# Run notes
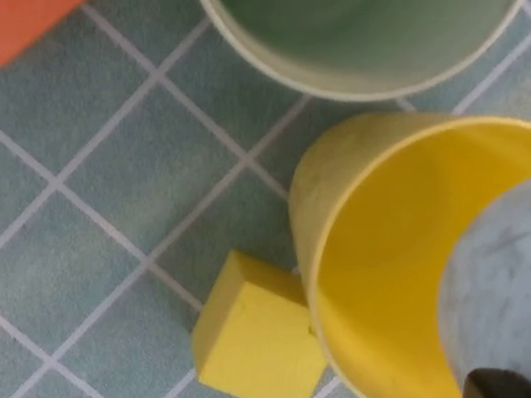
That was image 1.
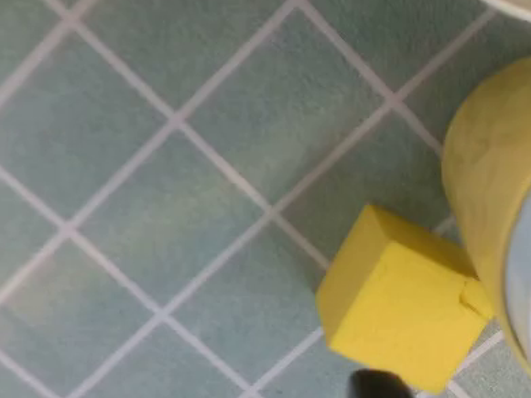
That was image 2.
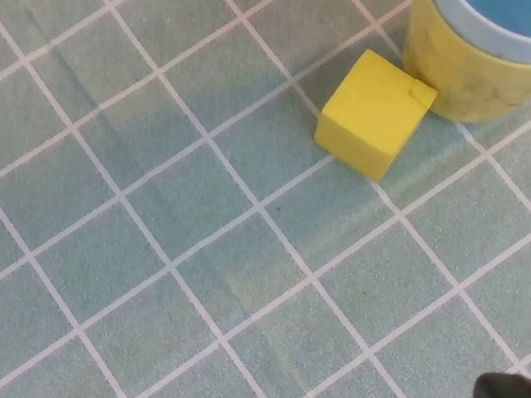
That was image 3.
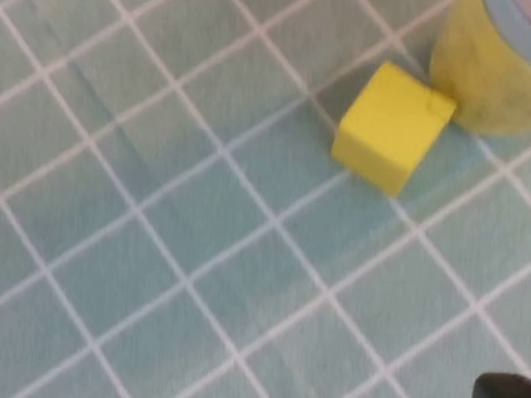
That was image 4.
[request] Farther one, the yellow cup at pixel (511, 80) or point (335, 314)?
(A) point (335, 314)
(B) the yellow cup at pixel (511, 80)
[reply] A
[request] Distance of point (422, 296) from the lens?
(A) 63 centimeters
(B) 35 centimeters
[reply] B
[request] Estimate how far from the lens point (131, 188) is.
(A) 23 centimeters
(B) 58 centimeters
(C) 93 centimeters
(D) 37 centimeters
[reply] D
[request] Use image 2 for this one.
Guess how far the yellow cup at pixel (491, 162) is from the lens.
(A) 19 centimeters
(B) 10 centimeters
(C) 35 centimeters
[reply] A
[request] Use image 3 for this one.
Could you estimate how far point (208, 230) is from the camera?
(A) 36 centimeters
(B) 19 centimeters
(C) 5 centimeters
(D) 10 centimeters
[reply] A
